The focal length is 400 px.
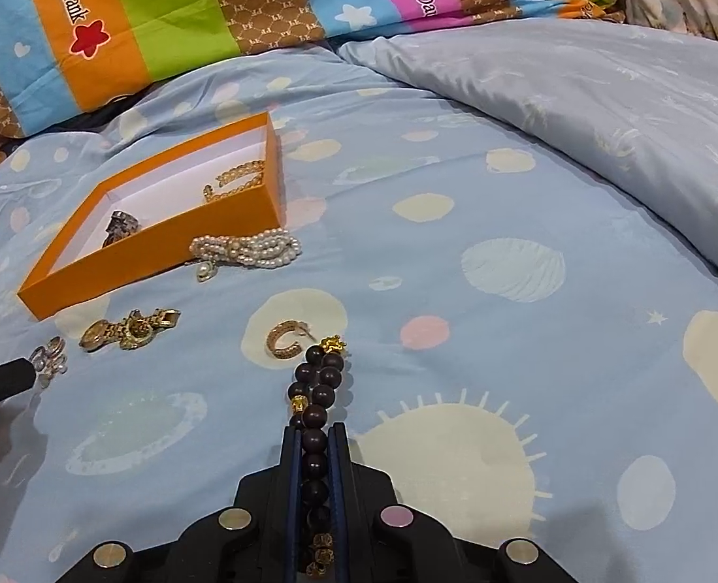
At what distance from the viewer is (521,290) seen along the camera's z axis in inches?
6.50

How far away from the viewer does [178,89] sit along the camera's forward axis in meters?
0.53

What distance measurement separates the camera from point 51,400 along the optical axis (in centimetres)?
17.2

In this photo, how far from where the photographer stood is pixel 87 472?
0.435ft

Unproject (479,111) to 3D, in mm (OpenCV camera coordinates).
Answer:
(116, -172, 346)

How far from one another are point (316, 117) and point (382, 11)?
366mm

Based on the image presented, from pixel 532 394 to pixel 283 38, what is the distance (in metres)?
0.66

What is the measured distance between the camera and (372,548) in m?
0.07

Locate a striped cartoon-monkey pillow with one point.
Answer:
(103, 12)

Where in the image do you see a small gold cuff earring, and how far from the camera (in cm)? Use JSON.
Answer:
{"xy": [289, 341], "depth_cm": 16.9}

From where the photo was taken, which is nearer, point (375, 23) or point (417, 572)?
point (417, 572)

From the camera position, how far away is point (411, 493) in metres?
0.11

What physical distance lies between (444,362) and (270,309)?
8.5cm

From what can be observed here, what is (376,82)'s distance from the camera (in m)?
0.48

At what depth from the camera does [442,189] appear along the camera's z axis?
9.44 inches

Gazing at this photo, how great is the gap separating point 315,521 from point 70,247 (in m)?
0.34

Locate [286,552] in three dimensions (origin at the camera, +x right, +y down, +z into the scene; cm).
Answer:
(-1.3, 5.0, 6.5)

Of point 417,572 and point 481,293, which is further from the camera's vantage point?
point 481,293

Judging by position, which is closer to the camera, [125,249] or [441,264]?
[441,264]
